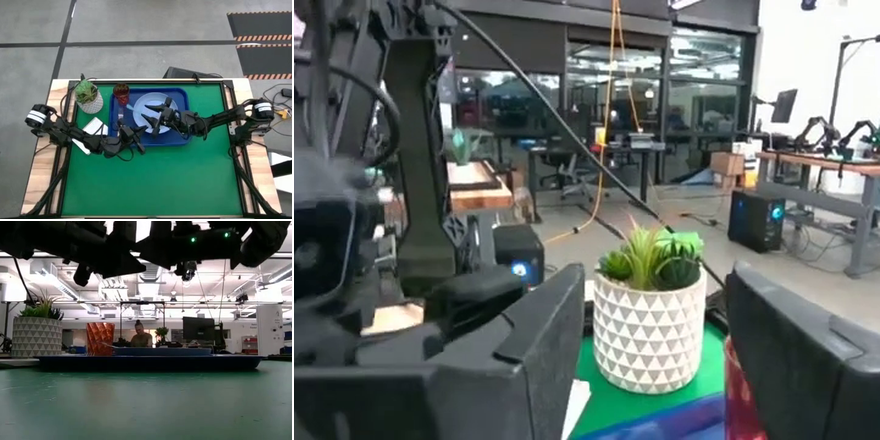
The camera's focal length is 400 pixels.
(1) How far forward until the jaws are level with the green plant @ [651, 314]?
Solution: 250 mm
